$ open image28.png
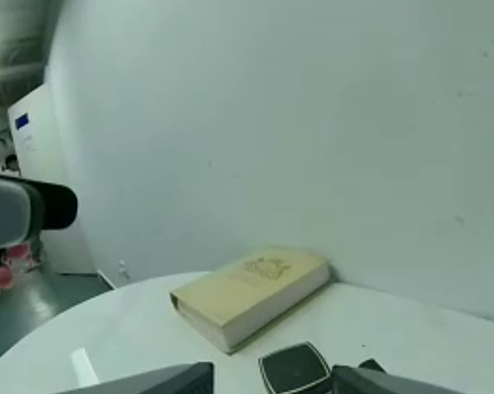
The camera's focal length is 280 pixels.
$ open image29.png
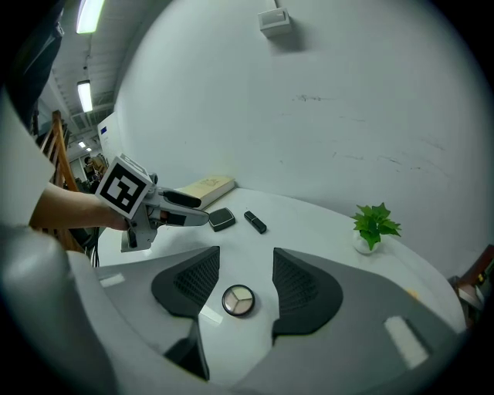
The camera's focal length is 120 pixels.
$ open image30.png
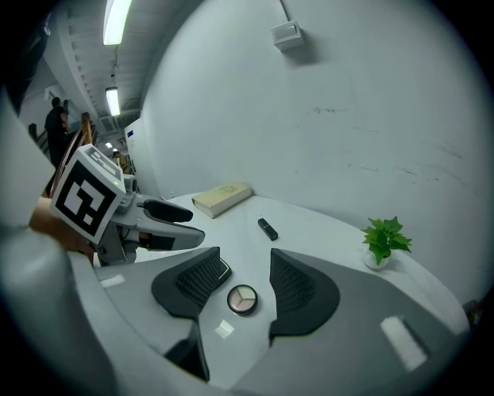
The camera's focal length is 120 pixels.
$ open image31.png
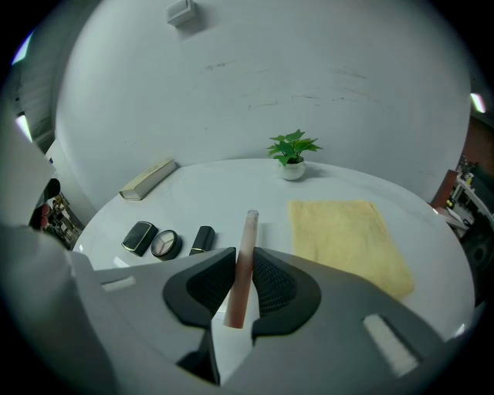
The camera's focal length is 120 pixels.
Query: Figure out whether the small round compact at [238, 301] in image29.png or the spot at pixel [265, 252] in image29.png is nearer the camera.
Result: small round compact at [238, 301] in image29.png
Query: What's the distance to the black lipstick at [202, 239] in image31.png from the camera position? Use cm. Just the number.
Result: 14
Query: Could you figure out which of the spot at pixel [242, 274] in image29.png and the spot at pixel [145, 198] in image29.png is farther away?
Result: spot at pixel [242, 274] in image29.png
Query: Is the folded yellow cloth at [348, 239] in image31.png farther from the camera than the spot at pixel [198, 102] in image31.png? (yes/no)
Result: no
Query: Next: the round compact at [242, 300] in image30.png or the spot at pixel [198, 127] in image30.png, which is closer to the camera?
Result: round compact at [242, 300] in image30.png
